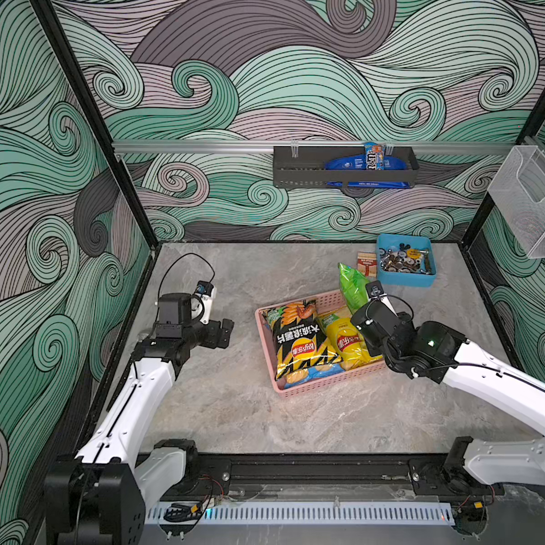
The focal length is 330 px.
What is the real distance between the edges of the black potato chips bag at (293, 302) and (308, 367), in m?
0.182
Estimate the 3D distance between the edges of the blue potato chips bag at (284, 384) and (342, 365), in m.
0.161
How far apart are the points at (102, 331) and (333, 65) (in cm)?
96.1
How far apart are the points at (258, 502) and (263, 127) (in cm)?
95.1
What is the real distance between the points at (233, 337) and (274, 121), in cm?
63.9
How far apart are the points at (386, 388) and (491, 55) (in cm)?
87.3
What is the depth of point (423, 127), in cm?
94.6
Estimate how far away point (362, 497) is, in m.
0.730
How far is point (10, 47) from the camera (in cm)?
65.6
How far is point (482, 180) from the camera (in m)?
1.078
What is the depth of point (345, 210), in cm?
119.0
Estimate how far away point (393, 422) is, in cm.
83.1
